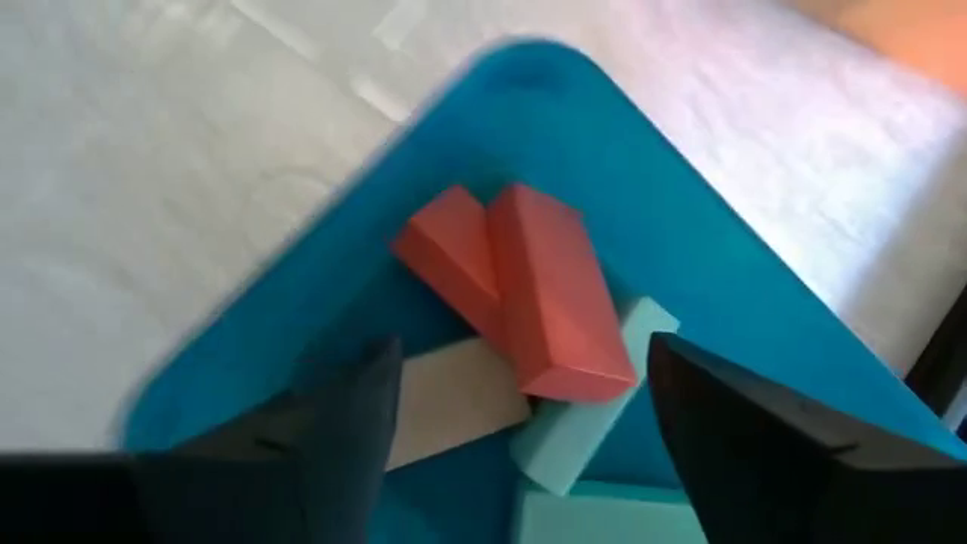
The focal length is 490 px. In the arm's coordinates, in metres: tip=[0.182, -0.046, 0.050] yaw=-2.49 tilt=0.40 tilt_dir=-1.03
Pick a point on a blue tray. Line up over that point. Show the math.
Blue tray: at (750, 315)
Where the gripper would land: (504, 332)
Offset right in the picture ≈ 0.060 m
Offset up in the picture ≈ 0.008 m
Picture right, in the arm's axes = (cos(yaw), sin(yaw)) = (cos(-2.49), sin(-2.49)) = (-0.795, -0.606)
Picture up, in the arm's axes = (-sin(yaw), cos(yaw)) = (0.606, -0.795)
Move = offset right × picture right + offset up × picture up = 0.060 × (-0.795, -0.606) + 0.008 × (0.606, -0.795) = (-0.043, -0.043) m
Goal = tip + move = (0.182, -0.046) + (-0.043, -0.043) = (0.139, -0.089) m
Length of the move = √((-0.043)² + (-0.043)²) = 0.061 m
Lined up to begin with (within 0.02 m)? 0.061 ≥ 0.02, so no
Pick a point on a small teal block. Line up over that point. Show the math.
Small teal block: at (555, 445)
Where the gripper would land: (504, 332)
Offset right in the picture ≈ 0.011 m
Offset up in the picture ≈ -0.027 m
Picture right, in the arm's axes = (cos(yaw), sin(yaw)) = (cos(-2.49), sin(-2.49)) = (-0.795, -0.606)
Picture up, in the arm's axes = (-sin(yaw), cos(yaw)) = (0.606, -0.795)
Move = offset right × picture right + offset up × picture up = 0.011 × (-0.795, -0.606) + (-0.027) × (0.606, -0.795) = (-0.025, 0.015) m
Goal = tip + move = (0.182, -0.046) + (-0.025, 0.015) = (0.157, -0.031) m
Length of the move = √((-0.025)² + 0.015²) = 0.029 m
Lined up to begin with (within 0.02 m)? 0.029 ≥ 0.02, so no
